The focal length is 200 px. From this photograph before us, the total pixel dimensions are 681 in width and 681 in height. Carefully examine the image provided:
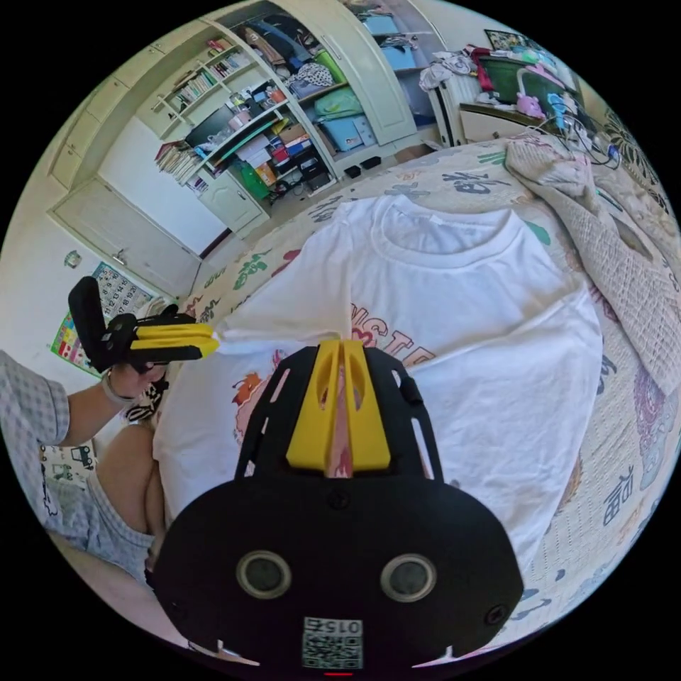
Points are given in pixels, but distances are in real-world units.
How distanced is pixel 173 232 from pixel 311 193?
1754 millimetres

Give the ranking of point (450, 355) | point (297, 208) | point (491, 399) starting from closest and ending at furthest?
1. point (491, 399)
2. point (450, 355)
3. point (297, 208)

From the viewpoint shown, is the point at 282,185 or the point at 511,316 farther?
the point at 282,185

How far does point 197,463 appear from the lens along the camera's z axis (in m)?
0.21

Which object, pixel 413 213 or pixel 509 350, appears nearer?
pixel 509 350

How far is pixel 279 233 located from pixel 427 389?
1.342ft

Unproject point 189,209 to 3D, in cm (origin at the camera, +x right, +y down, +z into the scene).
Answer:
(-163.9, -148.0, 151.5)

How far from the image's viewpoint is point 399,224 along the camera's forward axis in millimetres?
227

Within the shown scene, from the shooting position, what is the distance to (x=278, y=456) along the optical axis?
2.33 inches

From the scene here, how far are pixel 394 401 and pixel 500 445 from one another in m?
0.10

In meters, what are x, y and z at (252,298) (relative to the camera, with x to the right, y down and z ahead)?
(-0.137, -0.074, 0.296)

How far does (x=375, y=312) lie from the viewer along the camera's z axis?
190 millimetres

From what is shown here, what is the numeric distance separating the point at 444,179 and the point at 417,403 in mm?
366

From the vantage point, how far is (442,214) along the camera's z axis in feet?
0.64

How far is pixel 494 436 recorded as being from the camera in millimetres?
103

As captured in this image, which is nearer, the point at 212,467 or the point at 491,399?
the point at 491,399

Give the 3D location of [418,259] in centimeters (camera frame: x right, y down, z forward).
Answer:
(8.2, -8.8, 18.7)

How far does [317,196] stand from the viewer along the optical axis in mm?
1312

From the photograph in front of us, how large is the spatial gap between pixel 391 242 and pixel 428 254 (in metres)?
0.05

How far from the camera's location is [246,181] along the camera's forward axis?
1249mm

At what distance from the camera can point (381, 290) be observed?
197 mm

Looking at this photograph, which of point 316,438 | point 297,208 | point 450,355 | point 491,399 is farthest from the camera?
point 297,208

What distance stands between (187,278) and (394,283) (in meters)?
2.53
